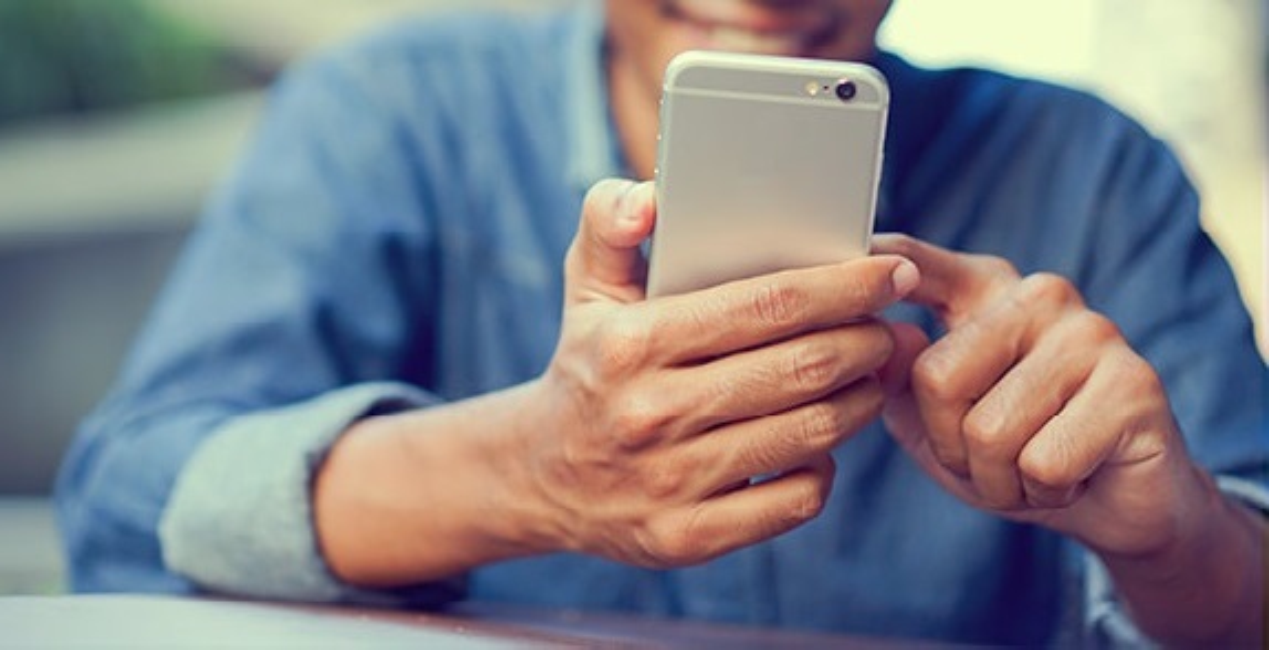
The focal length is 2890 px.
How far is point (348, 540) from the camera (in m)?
0.985
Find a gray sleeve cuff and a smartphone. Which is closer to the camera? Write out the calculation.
Gray sleeve cuff: pixel (273, 502), depth: about 99.2 cm
Smartphone: pixel (763, 166), depth: about 86.1 cm
Comparison: 86.1 < 99.2
Closer: smartphone
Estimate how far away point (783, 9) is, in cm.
101.4
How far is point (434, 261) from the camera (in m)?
1.163
